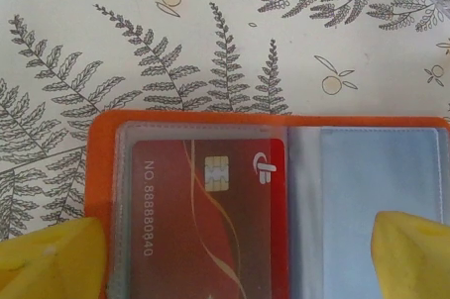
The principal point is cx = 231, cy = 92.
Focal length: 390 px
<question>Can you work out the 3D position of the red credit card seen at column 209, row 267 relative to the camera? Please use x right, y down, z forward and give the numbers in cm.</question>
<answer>(-0.7, 5.3, 11.7)</answer>
